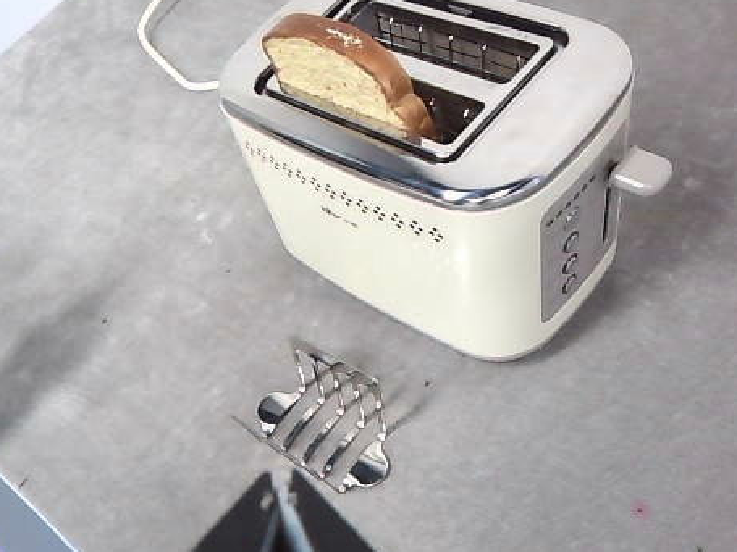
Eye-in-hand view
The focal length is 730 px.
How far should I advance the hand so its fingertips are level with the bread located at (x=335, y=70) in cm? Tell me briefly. 33 centimeters in the pointing direction.
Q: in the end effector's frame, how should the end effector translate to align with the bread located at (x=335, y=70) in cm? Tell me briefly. Translate 3 centimeters right and 7 centimeters up.
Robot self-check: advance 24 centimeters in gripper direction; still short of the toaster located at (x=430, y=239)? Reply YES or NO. YES
